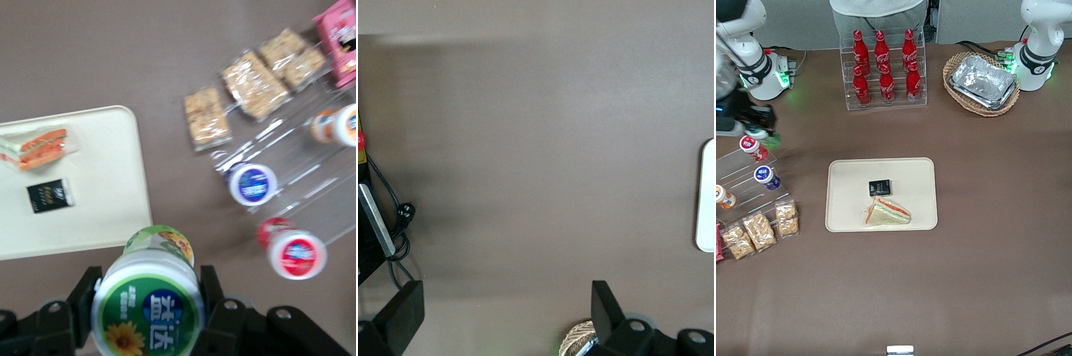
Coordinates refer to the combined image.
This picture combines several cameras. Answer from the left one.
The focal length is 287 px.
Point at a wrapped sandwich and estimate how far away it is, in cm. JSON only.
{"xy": [30, 146], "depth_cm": 47.0}
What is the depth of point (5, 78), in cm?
53.9
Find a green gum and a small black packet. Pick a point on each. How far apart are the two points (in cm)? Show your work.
Green gum: at (147, 305), depth ≈ 12.8 cm
Small black packet: at (49, 196), depth ≈ 53.4 cm
Gap in the image plane ≈ 21.9 cm
Depth gap = 53.4 − 12.8 = 40.6 cm
Straight-line distance = √(gap in the image plane² + depth gap²) = √(21.9² + 40.6²) = 46.1 cm
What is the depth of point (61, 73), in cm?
53.3
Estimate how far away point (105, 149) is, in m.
0.544
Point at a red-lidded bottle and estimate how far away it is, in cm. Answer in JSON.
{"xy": [294, 253], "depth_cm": 31.6}
